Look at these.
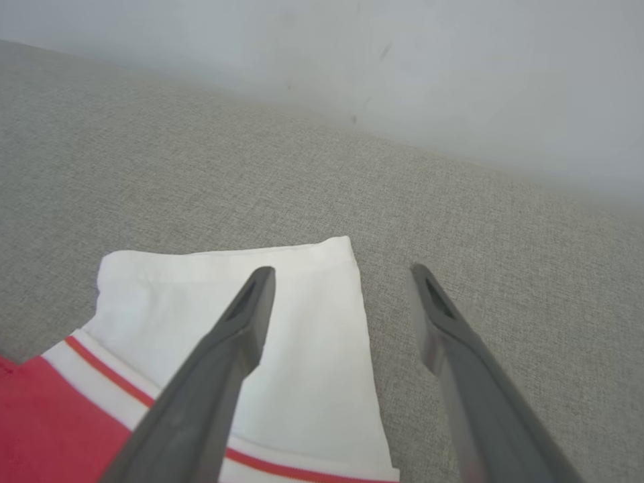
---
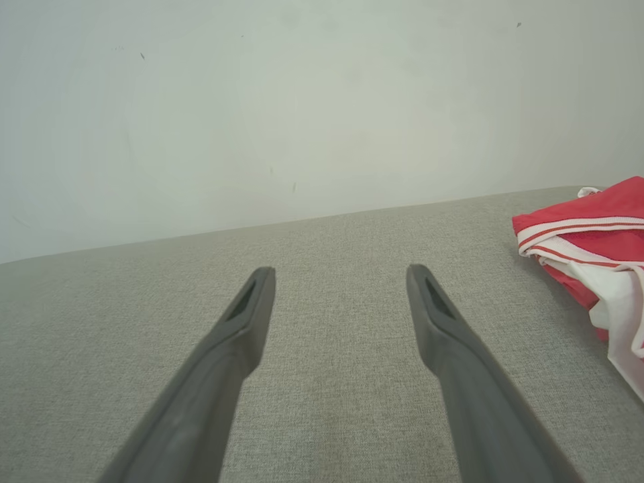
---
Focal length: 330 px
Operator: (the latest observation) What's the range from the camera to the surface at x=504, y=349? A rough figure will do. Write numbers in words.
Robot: Two hundred two millimetres.
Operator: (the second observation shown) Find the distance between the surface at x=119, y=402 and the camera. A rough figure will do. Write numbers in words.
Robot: Two hundred twenty-four millimetres.
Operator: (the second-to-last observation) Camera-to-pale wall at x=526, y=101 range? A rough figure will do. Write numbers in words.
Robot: Three hundred twenty-nine millimetres.
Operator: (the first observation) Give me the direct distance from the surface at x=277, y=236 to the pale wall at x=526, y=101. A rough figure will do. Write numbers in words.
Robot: Three hundred six millimetres.
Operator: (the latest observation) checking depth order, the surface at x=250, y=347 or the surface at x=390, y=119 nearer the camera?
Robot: The surface at x=250, y=347.
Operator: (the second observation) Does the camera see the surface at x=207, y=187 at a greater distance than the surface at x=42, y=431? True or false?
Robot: True.
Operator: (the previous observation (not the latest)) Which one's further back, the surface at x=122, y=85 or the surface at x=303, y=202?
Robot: The surface at x=122, y=85.
